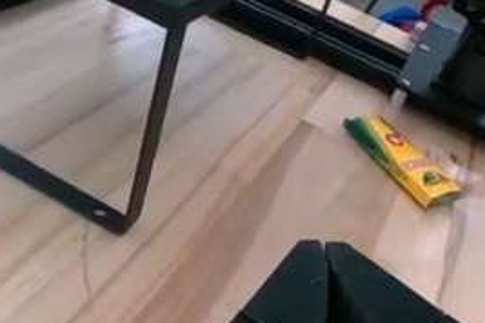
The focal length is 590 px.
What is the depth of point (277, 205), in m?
0.382
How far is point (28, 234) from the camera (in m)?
0.301
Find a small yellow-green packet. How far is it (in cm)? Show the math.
Location: (404, 160)
Edges: (358, 117), (448, 202)
Size in pixels = √((448 − 358)² + (202 − 117)²) = 124 px
Real size ≈ 9.9 cm
Distance = focal length × real size / size in pixels = 590 × 9.9 / 124 = 47.1 cm
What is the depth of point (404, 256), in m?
0.381
